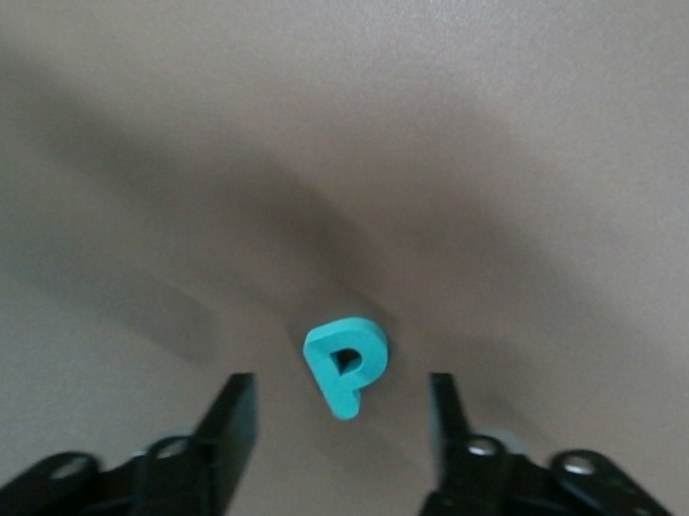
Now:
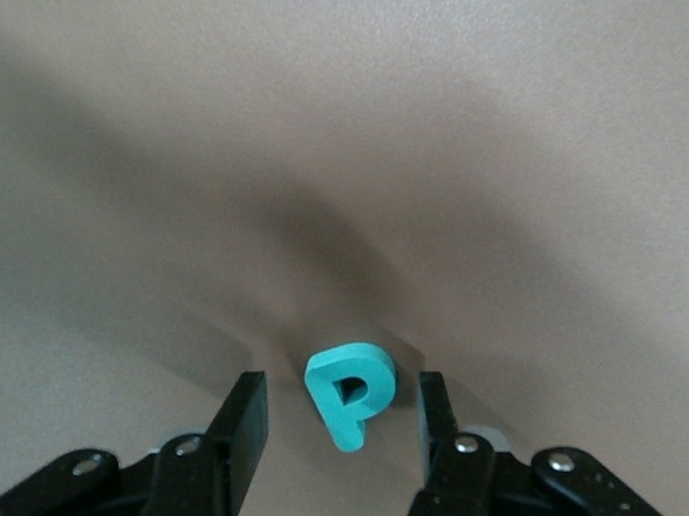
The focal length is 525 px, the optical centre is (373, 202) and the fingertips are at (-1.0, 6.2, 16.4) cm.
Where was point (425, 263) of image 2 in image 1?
[416, 252]
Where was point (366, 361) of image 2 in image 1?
[360, 334]
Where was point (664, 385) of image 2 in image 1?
[655, 380]
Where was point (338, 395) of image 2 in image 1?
[334, 366]
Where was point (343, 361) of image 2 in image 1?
[339, 334]
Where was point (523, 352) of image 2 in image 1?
[513, 340]
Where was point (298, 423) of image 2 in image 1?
[296, 392]
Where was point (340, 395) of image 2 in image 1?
[336, 366]
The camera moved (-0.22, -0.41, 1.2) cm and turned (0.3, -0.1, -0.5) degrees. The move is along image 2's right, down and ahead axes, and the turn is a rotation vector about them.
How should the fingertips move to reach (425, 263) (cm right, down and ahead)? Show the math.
Match in image 1: (416, 252)
Lens distortion: small
With the camera's turn undone = (416, 252) rotated by (-0.3, 0.1, 0.5) degrees = (416, 255)
Disparity in x = 416 − 425 = -9 px, too small to triangulate
Depth ≈ 15.0 cm
Right of the camera = (x − centre x) × depth / focal length = (425 − 373) × 15.0 / 525 = 1.5 cm
Down from the camera = (y − centre y) × depth / focal length = (263 − 202) × 15.0 / 525 = 1.7 cm
Offset = (right, down, depth) − fingertips = (1.5, 1.7, 15.0) − (-1.0, 6.2, 16.4) = (2.5, -4.5, -1.4) cm
Is that point where the fingertips would close? no
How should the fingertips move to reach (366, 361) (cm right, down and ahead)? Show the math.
Match in image 1: (360, 334)
Lens distortion: small
With the camera's turn undone = (360, 334) rotated by (-0.3, 0.1, 0.5) degrees = (360, 337)
Disparity in y = 337 − 361 = -24 px
Pixels from centre = 337 − 202 = 135 px
Depth = (focal length × move down − pixels from centre × move ahead) / disparity = (525 × (-0.41) − 135 × 1.2) / (-24) = (-215.25 − 162) / (-24) = -377.25 / (-24) = 15.7 cm
Right of the camera = (x − centre x) × depth / focal length = (366 − 373) × 15.7 / 525 = -0.2 cm
Down from the camera = (y − centre y) × depth / focal length = (361 − 202) × 15.7 / 525 = 4.8 cm
Offset = (right, down, depth) − fingertips = (-0.2, 4.8, 15.7) − (-1.0, 6.2, 16.4) = (0.8, -1.4, -0.7) cm
Is that point where the fingertips would close? maybe
